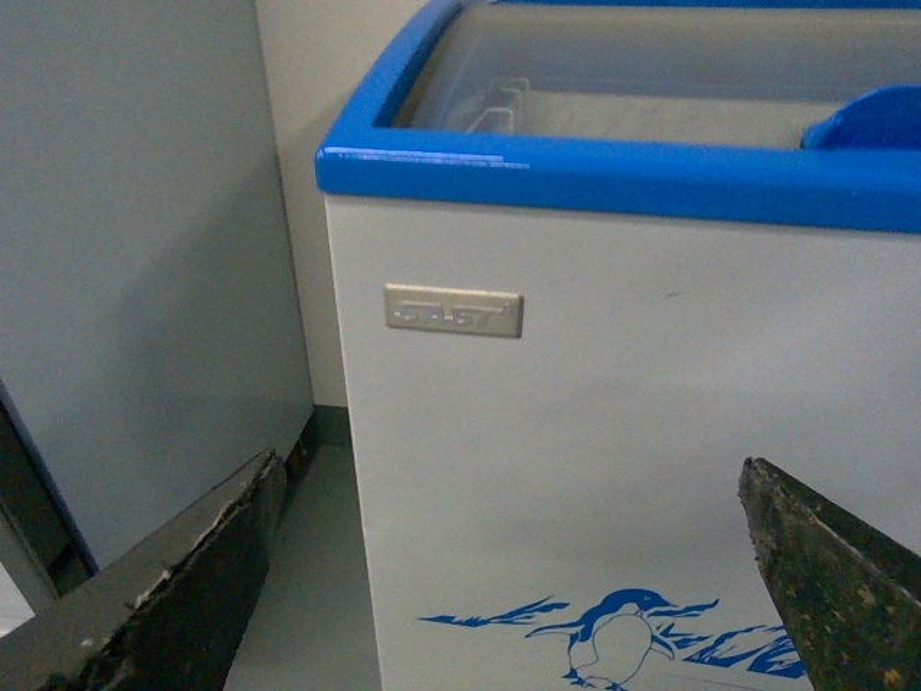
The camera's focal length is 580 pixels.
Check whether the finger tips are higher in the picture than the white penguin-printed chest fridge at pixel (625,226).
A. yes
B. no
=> B
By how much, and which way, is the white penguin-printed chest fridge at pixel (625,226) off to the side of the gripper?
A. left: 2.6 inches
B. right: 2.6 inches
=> B
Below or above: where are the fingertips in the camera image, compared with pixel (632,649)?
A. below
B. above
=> B
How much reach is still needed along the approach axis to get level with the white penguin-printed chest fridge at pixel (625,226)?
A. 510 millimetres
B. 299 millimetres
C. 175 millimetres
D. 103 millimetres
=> C
